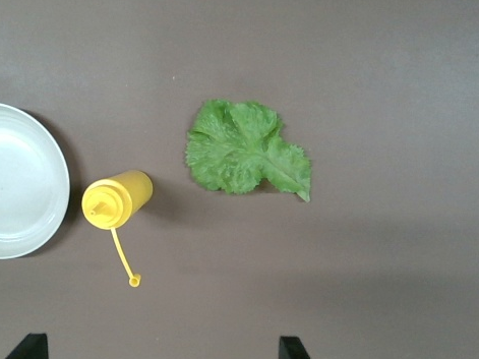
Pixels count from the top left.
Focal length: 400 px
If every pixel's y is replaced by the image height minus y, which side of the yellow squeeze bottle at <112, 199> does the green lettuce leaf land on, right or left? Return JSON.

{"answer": "right"}

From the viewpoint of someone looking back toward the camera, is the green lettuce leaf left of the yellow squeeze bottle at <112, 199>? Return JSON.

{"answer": "yes"}

